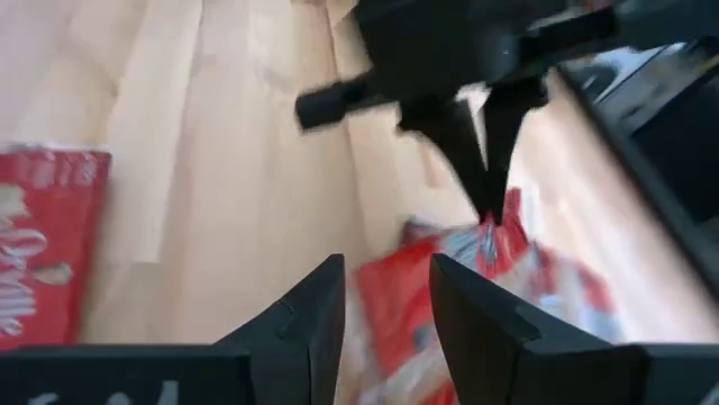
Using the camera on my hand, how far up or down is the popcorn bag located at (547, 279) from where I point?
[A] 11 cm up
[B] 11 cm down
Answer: [B]
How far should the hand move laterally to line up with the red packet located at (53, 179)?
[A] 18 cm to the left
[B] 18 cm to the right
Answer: [A]
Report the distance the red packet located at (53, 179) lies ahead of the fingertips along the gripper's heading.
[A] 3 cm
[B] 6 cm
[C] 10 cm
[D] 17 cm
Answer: [C]
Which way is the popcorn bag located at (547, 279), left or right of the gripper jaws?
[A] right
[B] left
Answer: [A]
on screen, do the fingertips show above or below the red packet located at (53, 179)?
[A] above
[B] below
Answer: [B]
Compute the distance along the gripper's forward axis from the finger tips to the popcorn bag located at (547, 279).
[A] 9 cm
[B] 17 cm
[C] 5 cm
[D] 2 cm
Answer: [B]
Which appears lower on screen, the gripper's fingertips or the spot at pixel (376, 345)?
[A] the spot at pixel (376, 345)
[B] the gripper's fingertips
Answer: [A]
